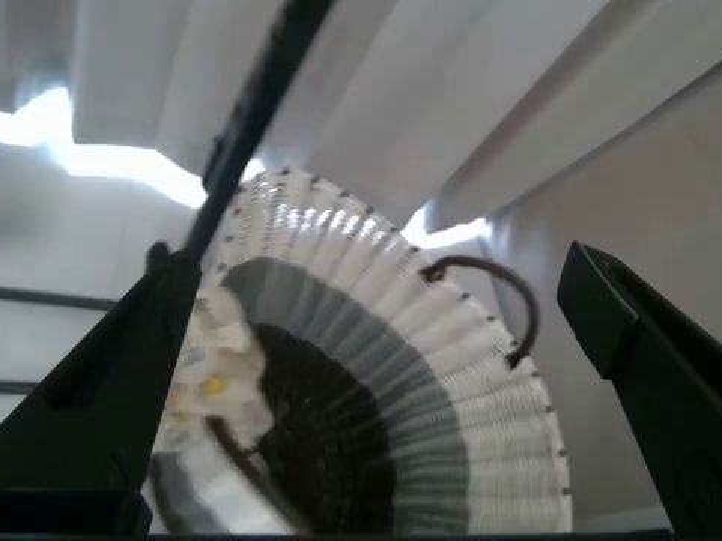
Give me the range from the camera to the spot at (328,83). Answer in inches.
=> 30.7
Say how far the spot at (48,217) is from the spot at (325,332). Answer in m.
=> 0.491
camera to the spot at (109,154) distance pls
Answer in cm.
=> 83.4
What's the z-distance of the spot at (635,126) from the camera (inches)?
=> 41.2
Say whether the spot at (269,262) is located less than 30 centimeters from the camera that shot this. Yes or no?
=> no
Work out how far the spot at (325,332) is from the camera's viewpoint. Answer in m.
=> 0.705
